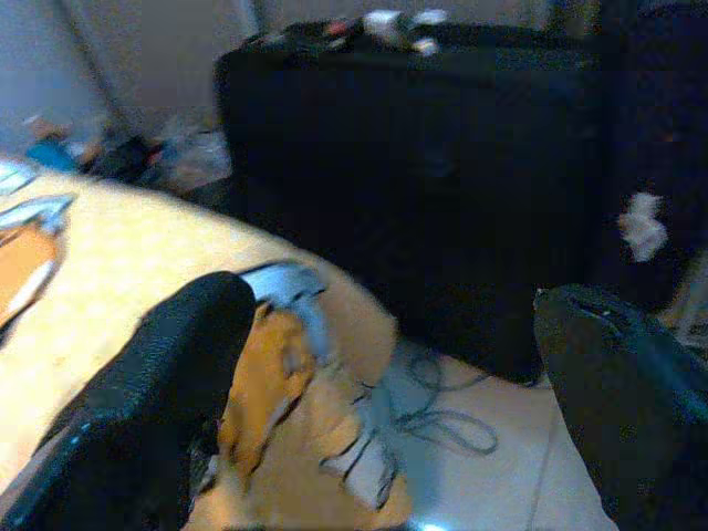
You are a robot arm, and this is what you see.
* **nearer to lens (the small white scrap at (642, 220) / the spot at (426, 391)):** The small white scrap at (642, 220).
* **the spot at (246, 512) observed depth:** 12.5 inches.
* **the spot at (131, 240) depth estimate:** 14.0 inches.
